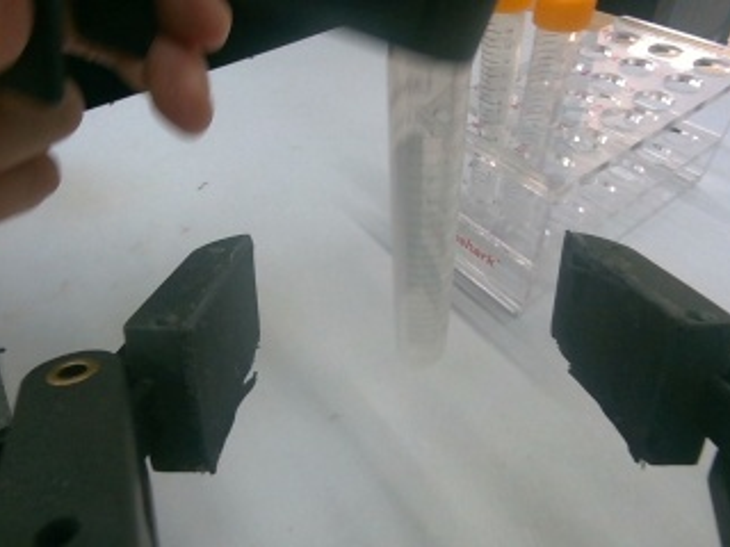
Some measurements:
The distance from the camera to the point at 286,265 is 258 mm.
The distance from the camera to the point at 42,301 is 251 mm.
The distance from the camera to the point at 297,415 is 199 mm.
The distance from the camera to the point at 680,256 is 245 mm.
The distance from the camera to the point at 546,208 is 182 mm.
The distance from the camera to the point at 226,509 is 176 mm.
